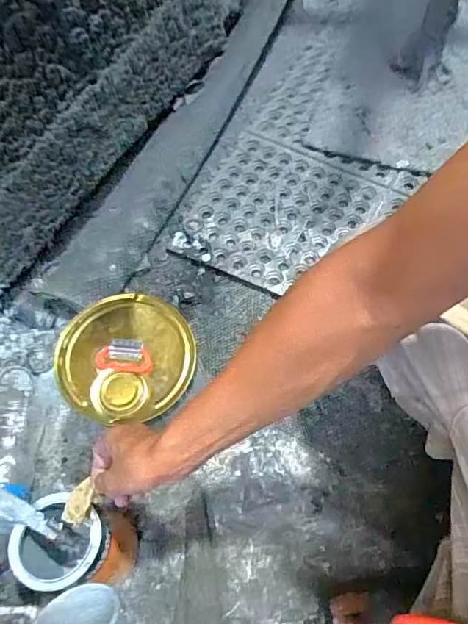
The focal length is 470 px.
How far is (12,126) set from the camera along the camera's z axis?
72.6 centimetres

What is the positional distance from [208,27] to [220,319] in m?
0.576

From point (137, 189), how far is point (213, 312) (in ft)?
0.869

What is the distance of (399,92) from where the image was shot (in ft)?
3.378

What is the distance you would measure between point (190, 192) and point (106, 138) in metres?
0.165

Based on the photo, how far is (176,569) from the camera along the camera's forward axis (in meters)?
0.618

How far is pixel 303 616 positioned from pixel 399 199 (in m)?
0.742

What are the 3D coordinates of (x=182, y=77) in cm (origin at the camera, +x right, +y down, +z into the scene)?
(-9.1, -42.9, 100.3)

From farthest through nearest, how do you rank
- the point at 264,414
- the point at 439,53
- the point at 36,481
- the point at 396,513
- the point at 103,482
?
the point at 439,53 → the point at 36,481 → the point at 396,513 → the point at 103,482 → the point at 264,414

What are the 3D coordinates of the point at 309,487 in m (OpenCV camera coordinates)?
(0.114, 0.266, 0.666)

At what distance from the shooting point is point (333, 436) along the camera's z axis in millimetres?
701

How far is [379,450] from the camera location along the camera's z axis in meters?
0.685

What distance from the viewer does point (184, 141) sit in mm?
987

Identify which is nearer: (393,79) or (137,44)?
(137,44)

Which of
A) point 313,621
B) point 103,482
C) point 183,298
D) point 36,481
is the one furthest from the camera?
point 183,298

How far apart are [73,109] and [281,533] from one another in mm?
713

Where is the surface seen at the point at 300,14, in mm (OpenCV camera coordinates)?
(158, -647, 1186)

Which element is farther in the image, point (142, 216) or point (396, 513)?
point (142, 216)

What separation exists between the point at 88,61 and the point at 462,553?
82.0cm

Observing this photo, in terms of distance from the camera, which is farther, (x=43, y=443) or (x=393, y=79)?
(x=393, y=79)

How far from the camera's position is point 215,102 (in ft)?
3.414

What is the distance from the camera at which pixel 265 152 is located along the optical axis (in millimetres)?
994

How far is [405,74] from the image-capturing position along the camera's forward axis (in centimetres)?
104.5
